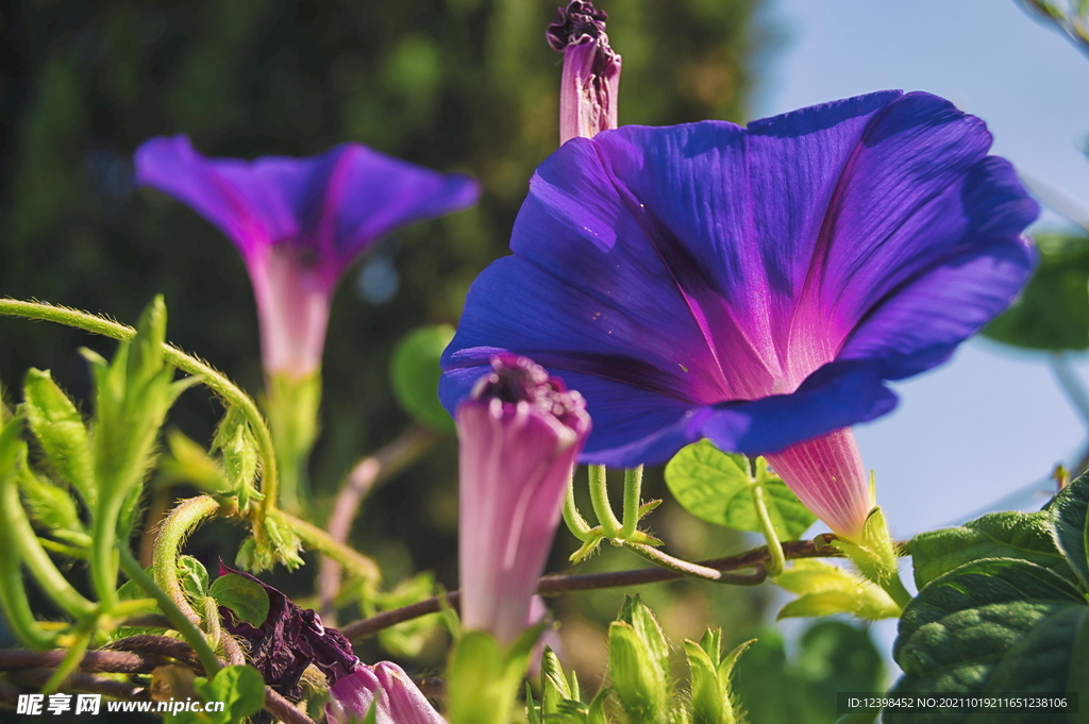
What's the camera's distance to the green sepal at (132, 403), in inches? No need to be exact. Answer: About 5 inches.
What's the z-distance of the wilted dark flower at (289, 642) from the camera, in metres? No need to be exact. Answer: About 0.15 metres.
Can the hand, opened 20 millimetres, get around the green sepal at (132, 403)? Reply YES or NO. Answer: YES.
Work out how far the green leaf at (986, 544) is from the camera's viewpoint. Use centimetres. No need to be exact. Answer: About 15 centimetres.
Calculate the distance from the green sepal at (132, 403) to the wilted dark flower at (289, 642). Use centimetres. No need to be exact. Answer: About 5 centimetres.
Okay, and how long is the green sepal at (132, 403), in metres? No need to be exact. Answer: About 0.02 metres.
